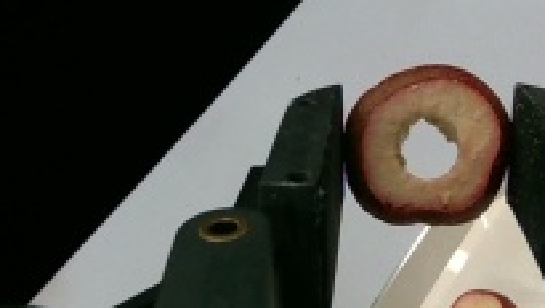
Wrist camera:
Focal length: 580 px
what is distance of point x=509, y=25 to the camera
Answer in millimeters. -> 333 mm
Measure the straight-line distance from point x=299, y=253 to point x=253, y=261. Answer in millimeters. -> 11 mm
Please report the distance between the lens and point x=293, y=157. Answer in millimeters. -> 80 mm
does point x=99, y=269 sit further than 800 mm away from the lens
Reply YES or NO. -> NO
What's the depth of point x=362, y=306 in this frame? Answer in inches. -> 11.1 in
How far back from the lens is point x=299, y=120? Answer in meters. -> 0.091 m
